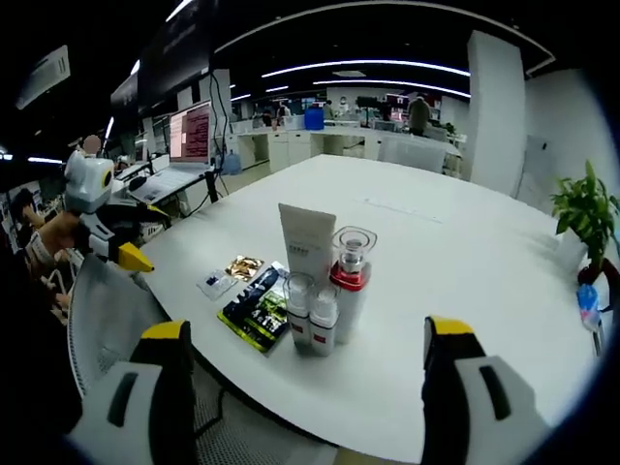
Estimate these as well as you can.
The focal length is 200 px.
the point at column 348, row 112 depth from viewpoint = 489.5 centimeters
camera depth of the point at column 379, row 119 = 311.4 centimeters
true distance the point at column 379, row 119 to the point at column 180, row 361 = 392.7 centimeters
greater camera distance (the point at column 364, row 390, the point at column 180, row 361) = the point at column 364, row 390
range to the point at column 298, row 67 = 395.4 centimeters
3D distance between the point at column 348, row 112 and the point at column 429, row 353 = 597.5 centimeters
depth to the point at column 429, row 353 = 7.4 centimeters
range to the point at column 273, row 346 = 25.1 centimeters
